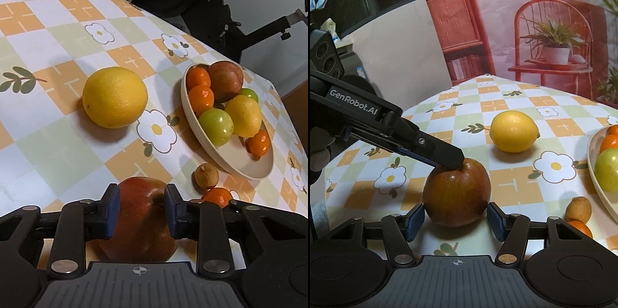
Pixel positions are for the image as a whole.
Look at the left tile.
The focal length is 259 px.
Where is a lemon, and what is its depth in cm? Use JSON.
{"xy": [115, 97], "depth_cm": 20.7}
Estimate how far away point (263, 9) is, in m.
1.249
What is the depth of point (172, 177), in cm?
26.1
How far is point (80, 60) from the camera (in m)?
0.271
